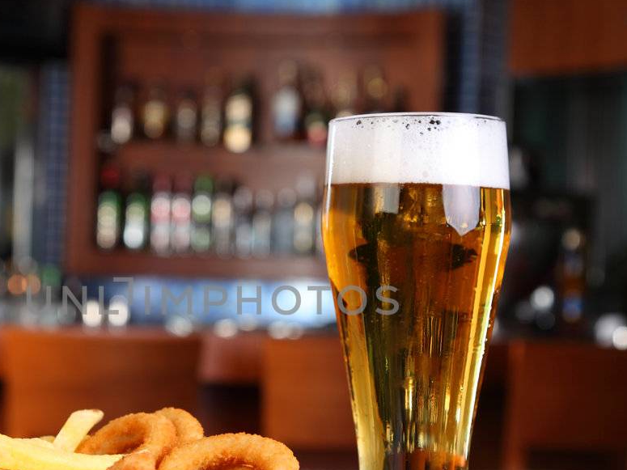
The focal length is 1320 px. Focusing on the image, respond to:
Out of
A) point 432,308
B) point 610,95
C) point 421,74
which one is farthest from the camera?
point 610,95

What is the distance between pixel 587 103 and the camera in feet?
22.1

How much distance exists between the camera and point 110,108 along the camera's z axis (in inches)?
234

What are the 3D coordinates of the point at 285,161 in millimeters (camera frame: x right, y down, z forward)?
(-124, -327, 5909)

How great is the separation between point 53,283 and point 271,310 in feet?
3.16

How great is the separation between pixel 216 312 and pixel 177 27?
129 centimetres

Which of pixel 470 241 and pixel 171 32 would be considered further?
pixel 171 32

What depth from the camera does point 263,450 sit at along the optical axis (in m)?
0.86

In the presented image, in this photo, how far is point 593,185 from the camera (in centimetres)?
671

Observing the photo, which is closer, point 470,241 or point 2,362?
point 470,241

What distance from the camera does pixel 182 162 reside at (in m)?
5.90

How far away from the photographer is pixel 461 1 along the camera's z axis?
19.0 ft

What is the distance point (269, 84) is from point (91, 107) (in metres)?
0.82

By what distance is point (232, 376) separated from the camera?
2.89 metres

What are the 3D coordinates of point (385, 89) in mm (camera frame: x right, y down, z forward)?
(310, -631, 5812)

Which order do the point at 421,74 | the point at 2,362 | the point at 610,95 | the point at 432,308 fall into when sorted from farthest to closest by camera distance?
the point at 610,95 > the point at 421,74 > the point at 2,362 > the point at 432,308

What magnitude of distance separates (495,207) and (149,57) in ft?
17.1

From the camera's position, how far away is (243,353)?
2890 mm

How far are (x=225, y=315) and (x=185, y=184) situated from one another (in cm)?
61

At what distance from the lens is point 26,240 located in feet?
20.0

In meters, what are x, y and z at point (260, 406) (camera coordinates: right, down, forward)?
(-0.13, 0.41, 3.15)

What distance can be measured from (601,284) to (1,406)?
3.87 m

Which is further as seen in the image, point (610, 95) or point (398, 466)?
point (610, 95)
